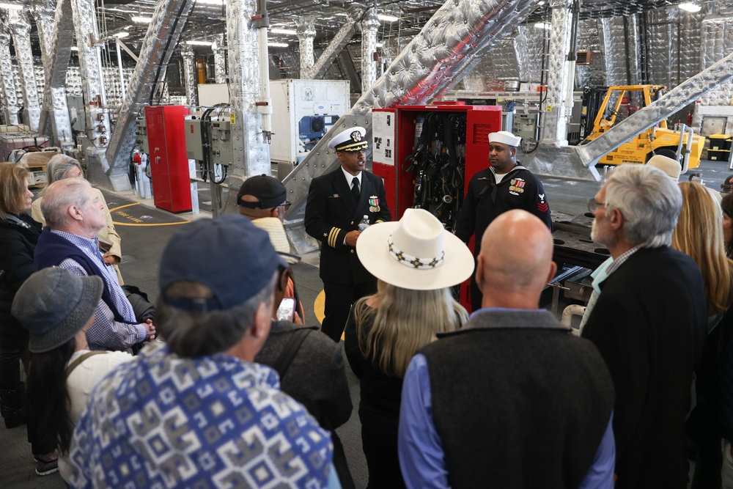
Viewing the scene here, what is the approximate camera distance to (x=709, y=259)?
83.8 inches

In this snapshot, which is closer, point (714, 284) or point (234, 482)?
point (234, 482)

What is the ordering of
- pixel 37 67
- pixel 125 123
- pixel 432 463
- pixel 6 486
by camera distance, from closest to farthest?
pixel 432 463, pixel 6 486, pixel 125 123, pixel 37 67

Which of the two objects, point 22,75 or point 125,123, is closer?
point 125,123

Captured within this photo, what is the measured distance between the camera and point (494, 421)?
1.29 metres

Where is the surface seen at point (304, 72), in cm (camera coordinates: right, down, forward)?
(-215, -596, 1769)

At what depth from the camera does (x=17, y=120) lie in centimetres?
1549

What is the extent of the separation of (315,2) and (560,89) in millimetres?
7009

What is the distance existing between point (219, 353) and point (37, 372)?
1125 millimetres

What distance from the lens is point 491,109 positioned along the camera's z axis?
4.09 metres

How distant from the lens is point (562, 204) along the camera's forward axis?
9.89 meters

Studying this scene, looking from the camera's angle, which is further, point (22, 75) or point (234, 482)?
point (22, 75)

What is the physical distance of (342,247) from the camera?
348cm

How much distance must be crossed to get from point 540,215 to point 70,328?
9.81 feet

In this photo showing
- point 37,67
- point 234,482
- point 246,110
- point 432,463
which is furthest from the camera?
point 37,67

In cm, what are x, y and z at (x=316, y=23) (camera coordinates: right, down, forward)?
(-181, -798, 1834)

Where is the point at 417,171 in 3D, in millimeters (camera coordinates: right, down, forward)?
(499, -711, 4984)

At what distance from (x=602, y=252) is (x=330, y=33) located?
20270 mm

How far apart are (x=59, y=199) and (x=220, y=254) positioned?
6.72ft

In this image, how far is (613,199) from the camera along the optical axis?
1.81m

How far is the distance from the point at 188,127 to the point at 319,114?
22.2 feet

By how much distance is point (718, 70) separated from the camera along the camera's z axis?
32.3 ft

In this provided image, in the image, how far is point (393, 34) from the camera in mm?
20000
